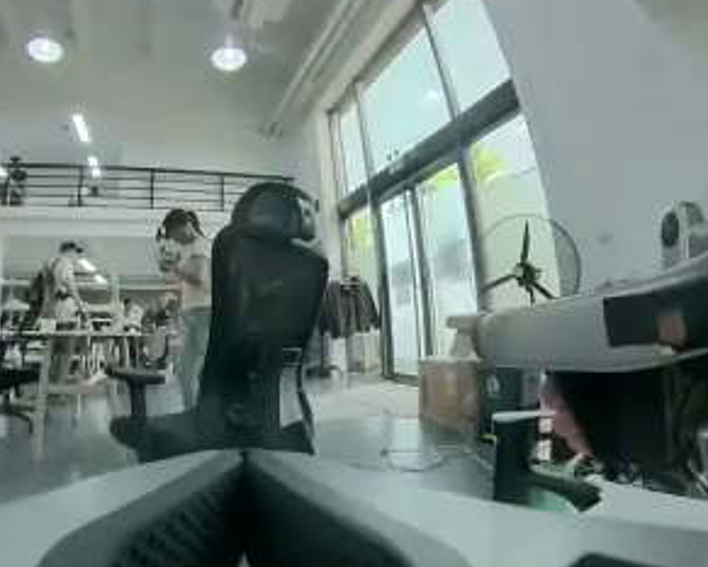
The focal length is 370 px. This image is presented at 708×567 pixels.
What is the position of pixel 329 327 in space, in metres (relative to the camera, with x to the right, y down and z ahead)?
(-0.323, 0.608, 5.148)

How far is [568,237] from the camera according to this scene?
258.9 cm

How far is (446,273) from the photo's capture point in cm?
423.6

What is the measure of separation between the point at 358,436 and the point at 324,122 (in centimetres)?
553.2

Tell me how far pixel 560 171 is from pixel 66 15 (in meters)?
7.218

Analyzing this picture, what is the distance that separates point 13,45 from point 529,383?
8.477m

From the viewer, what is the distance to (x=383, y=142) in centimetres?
517.6

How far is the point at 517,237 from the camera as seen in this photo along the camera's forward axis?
329.3 centimetres

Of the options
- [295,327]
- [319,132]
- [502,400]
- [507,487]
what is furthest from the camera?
[319,132]

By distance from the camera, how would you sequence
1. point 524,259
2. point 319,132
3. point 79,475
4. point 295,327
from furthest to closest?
1. point 319,132
2. point 524,259
3. point 79,475
4. point 295,327

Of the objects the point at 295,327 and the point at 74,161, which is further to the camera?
the point at 74,161

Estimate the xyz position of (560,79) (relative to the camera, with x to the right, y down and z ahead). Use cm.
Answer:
(161.8, -147.4, 255.4)

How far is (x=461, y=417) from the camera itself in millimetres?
2658

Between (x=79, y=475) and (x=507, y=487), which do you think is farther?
(x=79, y=475)

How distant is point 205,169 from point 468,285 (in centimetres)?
493.2

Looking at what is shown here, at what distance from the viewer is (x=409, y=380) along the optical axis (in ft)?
15.456

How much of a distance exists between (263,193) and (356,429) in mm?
2236

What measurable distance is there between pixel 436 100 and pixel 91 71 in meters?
5.753

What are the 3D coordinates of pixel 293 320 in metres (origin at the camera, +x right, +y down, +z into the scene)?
(-0.176, 0.109, 1.086)

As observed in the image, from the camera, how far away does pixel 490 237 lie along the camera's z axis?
3.599m

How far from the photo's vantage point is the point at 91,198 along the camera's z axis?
5.189 metres

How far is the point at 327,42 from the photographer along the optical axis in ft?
16.296
